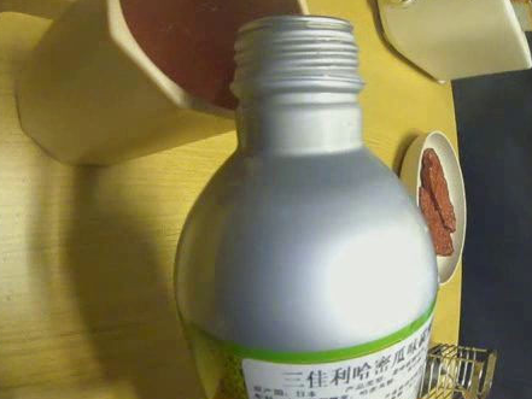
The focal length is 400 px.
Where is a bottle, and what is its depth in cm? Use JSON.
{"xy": [308, 283], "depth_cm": 7.1}
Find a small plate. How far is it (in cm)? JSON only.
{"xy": [448, 165], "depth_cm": 52.4}
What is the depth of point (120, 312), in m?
0.205
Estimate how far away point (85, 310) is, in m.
0.188
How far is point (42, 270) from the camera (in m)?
0.169
